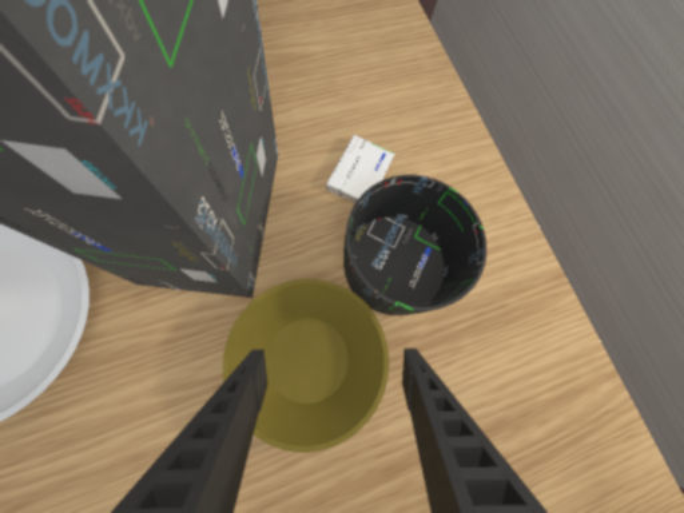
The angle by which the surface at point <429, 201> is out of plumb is 4°.
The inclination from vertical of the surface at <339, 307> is 42°.
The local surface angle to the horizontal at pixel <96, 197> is 90°.
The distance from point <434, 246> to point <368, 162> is 0.09 metres.
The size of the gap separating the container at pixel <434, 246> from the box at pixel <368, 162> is 0.01 metres.
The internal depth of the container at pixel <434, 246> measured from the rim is 0.06 metres.
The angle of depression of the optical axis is 72°.
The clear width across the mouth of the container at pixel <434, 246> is 0.08 metres.
